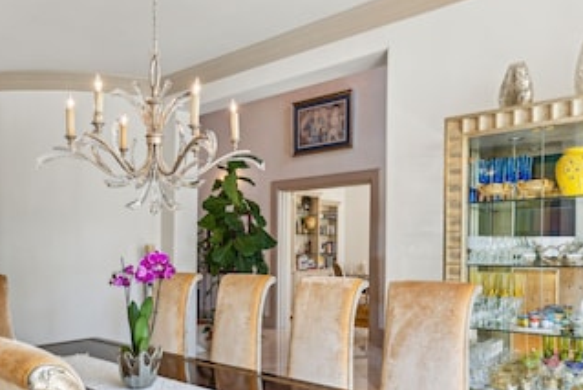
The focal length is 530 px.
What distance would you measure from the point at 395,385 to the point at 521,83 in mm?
1608

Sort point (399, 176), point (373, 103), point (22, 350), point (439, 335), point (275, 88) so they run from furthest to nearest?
point (373, 103), point (275, 88), point (399, 176), point (439, 335), point (22, 350)

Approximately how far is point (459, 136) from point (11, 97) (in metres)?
3.93

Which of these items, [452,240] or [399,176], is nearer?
[452,240]

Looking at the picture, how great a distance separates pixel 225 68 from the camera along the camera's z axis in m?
4.41

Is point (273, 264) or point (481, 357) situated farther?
point (273, 264)

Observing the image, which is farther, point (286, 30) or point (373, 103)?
point (373, 103)

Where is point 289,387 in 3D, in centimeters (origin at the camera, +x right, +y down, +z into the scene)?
(-1, 78, 212)

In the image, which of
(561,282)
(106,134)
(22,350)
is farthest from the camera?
(106,134)

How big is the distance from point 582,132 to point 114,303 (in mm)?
3992

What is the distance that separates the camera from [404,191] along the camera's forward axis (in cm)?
332

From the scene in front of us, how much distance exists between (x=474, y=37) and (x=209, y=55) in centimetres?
214

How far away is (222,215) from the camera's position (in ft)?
15.0

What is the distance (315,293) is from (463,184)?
1001 millimetres

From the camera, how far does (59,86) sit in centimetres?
481

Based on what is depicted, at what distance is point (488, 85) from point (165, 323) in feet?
7.44

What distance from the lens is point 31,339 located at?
4.59 meters

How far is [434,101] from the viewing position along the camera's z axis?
128 inches

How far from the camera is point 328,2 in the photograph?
3467 millimetres

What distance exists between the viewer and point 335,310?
96.5 inches

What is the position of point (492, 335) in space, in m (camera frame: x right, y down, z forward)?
(1.05, 0.75, 2.82)

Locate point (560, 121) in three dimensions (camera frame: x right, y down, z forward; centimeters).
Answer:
(123, -33, 255)

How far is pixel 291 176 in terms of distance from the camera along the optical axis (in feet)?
21.7
